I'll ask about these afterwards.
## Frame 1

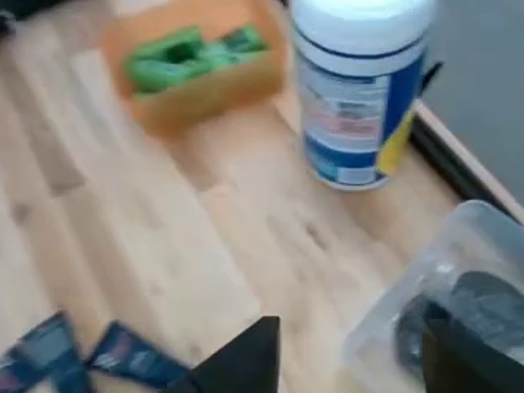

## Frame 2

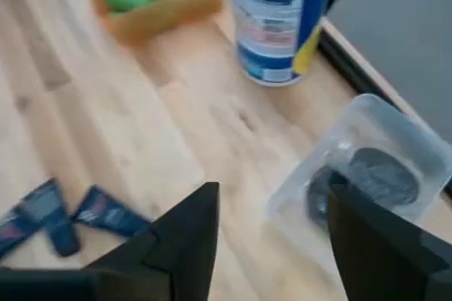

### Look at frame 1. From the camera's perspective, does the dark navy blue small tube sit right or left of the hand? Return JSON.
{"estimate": "left"}

